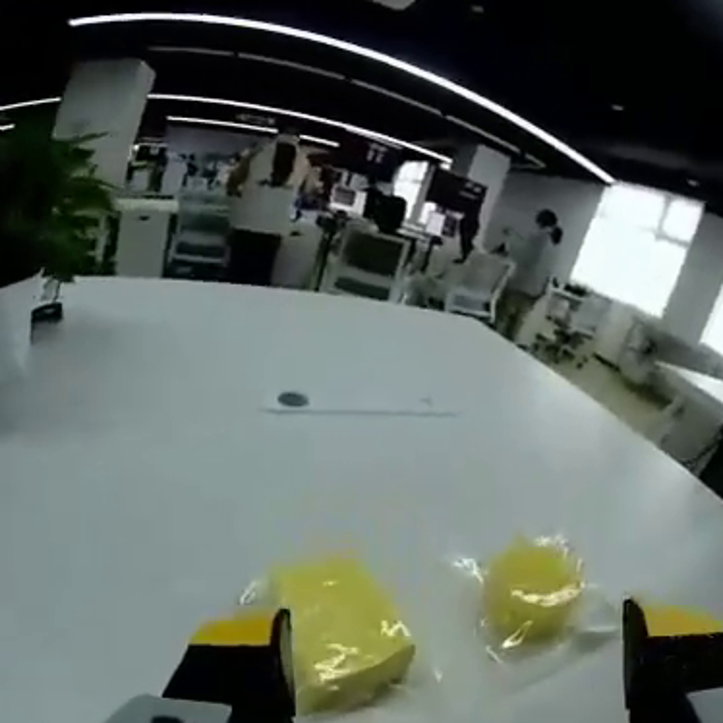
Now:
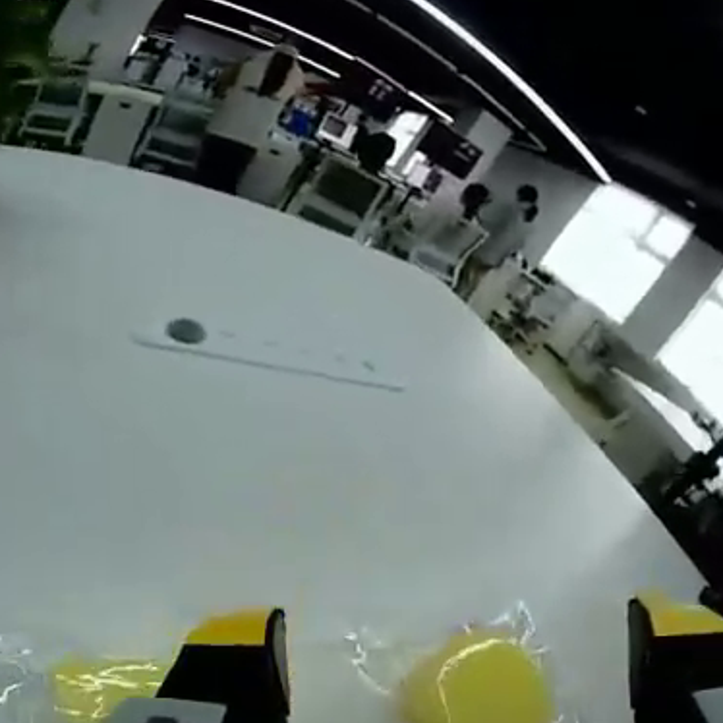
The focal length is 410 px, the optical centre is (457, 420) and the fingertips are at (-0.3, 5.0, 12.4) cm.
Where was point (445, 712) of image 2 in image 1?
[513, 592]
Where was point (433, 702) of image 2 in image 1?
[506, 592]
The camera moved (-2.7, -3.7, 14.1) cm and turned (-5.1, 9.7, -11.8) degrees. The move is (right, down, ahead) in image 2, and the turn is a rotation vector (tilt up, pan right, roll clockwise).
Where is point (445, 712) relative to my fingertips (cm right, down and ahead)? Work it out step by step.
Match in image 1: (513, 592)
Lens distortion: too large to triangulate
Estimated depth ≈ 16.1 cm
Right of the camera ≈ -0.6 cm
Down from the camera ≈ 14.1 cm
Offset = (right, down, depth) − fingertips = (-0.6, 14.1, 16.1) − (-0.3, 5.0, 12.4) = (-0.3, 9.1, 3.7) cm
Would the fingertips close on that exact spot? no
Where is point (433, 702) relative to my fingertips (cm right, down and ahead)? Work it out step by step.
Match in image 1: (506, 592)
Lens distortion: too large to triangulate
Estimated depth ≈ 16.4 cm
Right of the camera ≈ -1.1 cm
Down from the camera ≈ 13.6 cm
Offset = (right, down, depth) − fingertips = (-1.1, 13.6, 16.4) − (-0.3, 5.0, 12.4) = (-0.8, 8.6, 4.0) cm
Would the fingertips close on that exact spot? no
